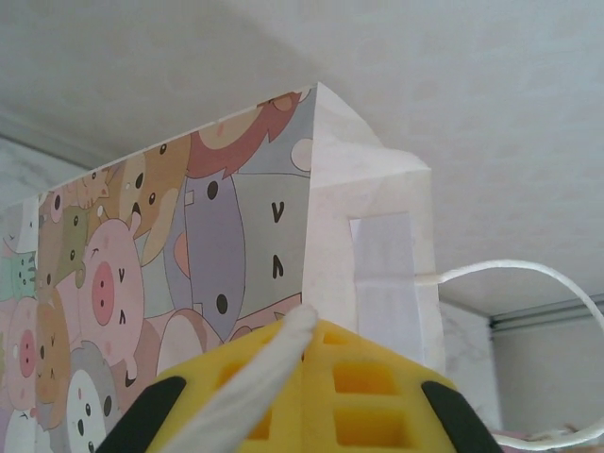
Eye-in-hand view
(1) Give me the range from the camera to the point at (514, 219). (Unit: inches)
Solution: 19.9
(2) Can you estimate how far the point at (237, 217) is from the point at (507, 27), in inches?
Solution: 11.1
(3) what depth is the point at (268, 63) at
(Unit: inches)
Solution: 13.3
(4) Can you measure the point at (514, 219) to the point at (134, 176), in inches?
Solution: 19.8
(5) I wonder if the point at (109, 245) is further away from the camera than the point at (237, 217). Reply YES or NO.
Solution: YES
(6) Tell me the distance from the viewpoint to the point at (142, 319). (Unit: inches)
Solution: 5.9
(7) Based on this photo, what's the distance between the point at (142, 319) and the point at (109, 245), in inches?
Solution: 1.7
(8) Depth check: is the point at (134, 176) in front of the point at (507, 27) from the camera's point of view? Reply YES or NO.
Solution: YES
